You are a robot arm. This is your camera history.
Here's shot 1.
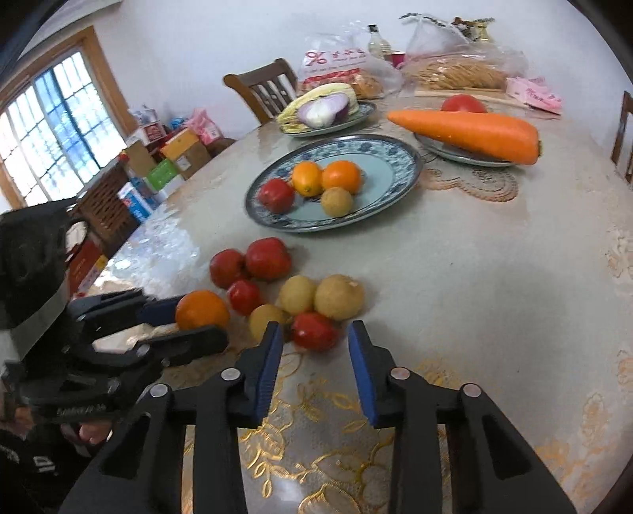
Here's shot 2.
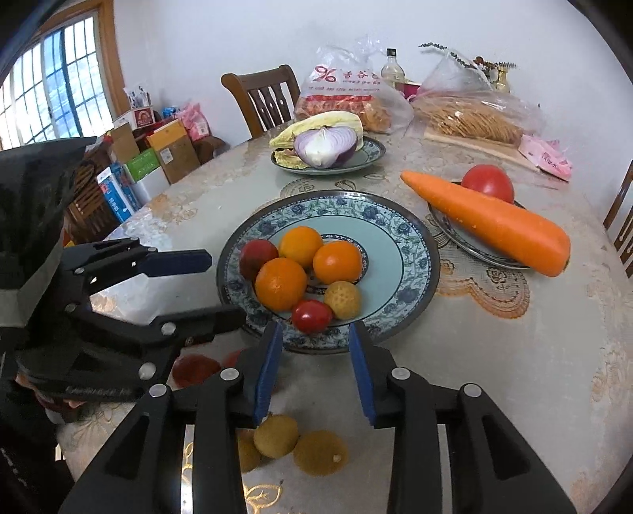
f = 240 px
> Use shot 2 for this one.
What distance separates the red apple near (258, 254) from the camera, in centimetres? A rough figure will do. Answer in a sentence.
The depth is 17 cm.
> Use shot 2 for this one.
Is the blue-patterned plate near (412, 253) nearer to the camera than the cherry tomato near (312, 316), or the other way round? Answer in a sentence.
The cherry tomato is nearer the lens.
